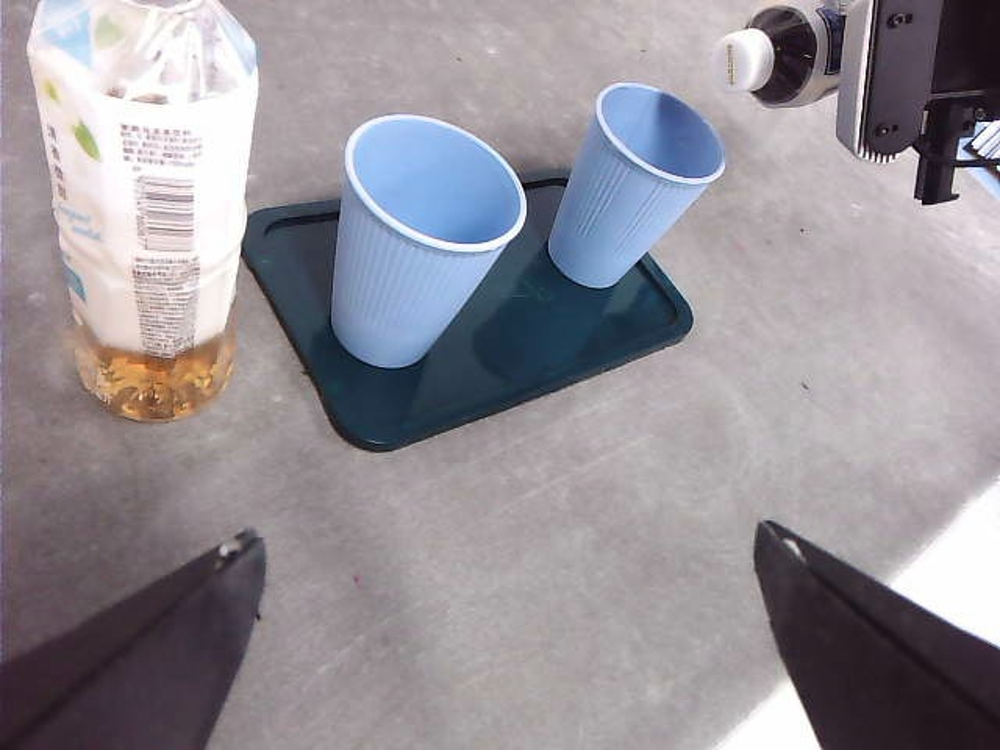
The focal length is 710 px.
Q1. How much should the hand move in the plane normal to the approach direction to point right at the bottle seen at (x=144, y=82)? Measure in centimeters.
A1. 10.2 centimeters to the left; 7.8 centimeters up.

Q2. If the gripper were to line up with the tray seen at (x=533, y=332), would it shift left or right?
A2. Right.

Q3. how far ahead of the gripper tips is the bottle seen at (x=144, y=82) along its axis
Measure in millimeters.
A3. 108 millimeters.

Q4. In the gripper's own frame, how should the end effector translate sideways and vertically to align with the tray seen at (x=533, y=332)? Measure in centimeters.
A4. 1.3 centimeters to the right; 5.7 centimeters down.

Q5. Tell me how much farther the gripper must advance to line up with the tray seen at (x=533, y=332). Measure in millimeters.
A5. 315 millimeters.

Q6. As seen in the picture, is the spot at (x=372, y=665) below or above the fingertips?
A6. Below.

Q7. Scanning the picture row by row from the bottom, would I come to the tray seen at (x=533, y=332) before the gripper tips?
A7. No.

